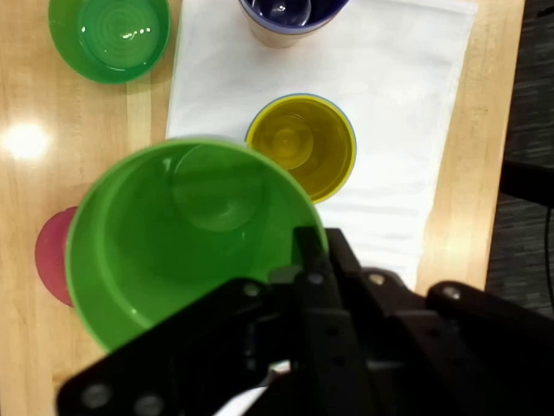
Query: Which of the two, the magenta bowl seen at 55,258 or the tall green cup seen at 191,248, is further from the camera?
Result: the magenta bowl
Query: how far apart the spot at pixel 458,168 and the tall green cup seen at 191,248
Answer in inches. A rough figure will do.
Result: 15 in
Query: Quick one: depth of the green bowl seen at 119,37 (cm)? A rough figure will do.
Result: 47 cm
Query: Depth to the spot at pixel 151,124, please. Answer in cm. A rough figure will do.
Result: 49 cm
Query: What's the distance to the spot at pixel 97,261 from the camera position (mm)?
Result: 190 mm
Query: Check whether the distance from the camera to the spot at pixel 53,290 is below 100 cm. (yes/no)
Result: yes
